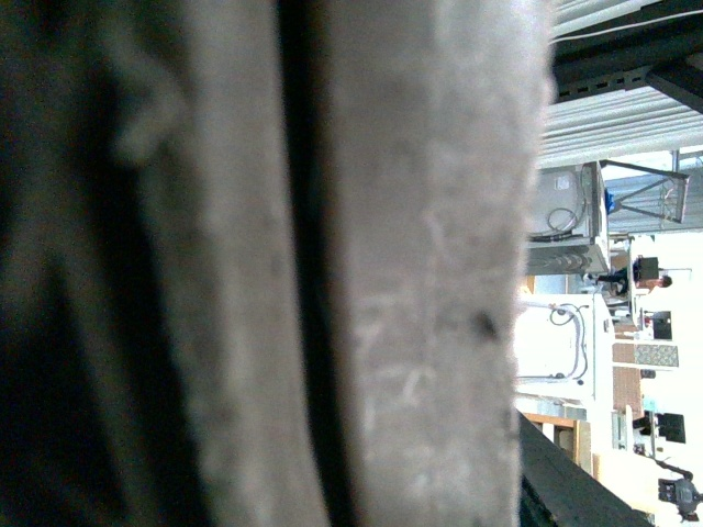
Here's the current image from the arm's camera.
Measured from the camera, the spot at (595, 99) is 62.4cm away.
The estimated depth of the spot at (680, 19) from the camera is 55.1cm.
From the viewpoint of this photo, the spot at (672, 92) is 55.7cm away.
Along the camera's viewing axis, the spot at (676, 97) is 55.6cm out.
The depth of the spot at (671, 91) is 55.7cm.
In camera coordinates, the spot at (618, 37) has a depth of 58.2cm.
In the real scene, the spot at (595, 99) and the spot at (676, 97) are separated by 9.7cm, point to point.
